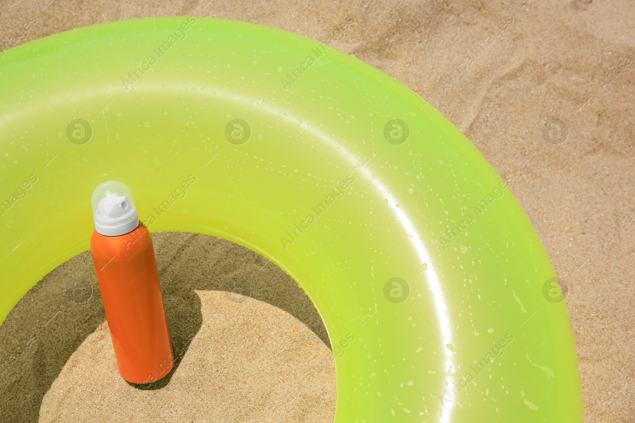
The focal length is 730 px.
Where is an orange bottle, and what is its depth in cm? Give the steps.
Location: (130, 285)
Edges: (109, 180), (149, 380)
Size in pixels = √((149 − 109)² + (380 − 180)²) = 204 px
Actual size ≈ 16.9 cm
Distance = focal length × actual size / size in pixels = 730 × 16.9 / 204 = 60.5 cm
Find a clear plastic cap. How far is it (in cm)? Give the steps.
Location: (114, 209)
Edges: (106, 180), (120, 234)
Size in pixels = √((120 − 106)² + (234 − 180)²) = 56 px
Actual size ≈ 4.2 cm
Distance = focal length × actual size / size in pixels = 730 × 4.2 / 56 = 54.8 cm
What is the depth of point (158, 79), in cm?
57.5
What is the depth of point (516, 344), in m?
0.511
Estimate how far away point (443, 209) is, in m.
0.546
